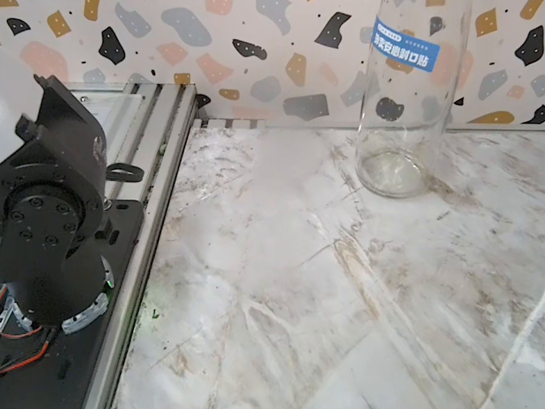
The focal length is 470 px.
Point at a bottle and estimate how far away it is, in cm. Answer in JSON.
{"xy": [398, 131], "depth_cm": 38.7}
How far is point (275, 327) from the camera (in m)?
0.338
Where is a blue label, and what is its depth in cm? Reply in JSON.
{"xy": [405, 44], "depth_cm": 34.7}
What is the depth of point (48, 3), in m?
0.547
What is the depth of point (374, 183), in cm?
43.3
